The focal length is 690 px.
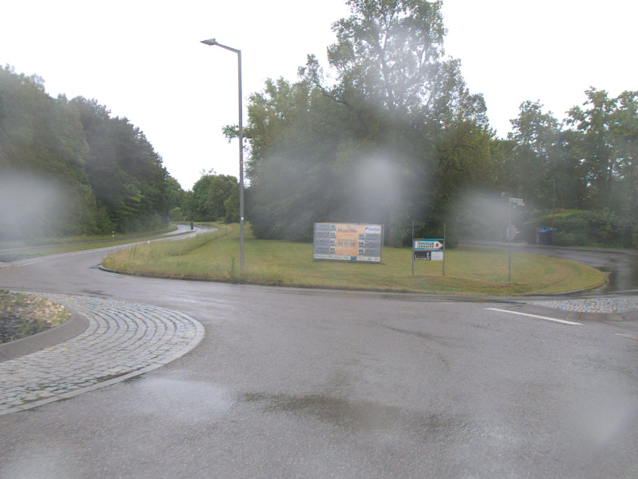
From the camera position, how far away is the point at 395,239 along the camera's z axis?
57695 millimetres

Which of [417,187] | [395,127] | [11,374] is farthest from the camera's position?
[417,187]

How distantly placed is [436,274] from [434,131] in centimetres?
3946

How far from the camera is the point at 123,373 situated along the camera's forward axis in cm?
767

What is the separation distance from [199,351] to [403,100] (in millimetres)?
55196

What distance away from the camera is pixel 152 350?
948 centimetres

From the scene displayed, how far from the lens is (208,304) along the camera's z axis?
52.8 feet

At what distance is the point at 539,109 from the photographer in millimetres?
76912

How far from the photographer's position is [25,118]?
7893cm

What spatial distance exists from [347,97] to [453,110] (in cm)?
893

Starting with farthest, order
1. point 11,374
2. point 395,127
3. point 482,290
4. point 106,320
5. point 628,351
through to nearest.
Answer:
point 395,127 > point 482,290 > point 106,320 > point 628,351 > point 11,374

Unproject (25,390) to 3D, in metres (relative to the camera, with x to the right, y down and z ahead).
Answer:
(-2.90, 1.42, 6.81)

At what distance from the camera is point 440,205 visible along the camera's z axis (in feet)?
198

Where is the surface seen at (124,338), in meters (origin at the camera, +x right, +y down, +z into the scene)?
(-2.99, 1.45, 10.58)

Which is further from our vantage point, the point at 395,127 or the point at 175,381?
the point at 395,127

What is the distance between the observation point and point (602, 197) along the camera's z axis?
76556 millimetres

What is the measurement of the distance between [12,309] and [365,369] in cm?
673

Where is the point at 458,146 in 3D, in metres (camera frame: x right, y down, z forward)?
(11.26, -7.14, 56.14)

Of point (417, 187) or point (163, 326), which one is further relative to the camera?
point (417, 187)

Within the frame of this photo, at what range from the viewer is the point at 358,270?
1148 inches

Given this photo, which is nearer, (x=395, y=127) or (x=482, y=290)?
(x=482, y=290)

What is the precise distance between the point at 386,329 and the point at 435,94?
4698cm

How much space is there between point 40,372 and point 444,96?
171 feet
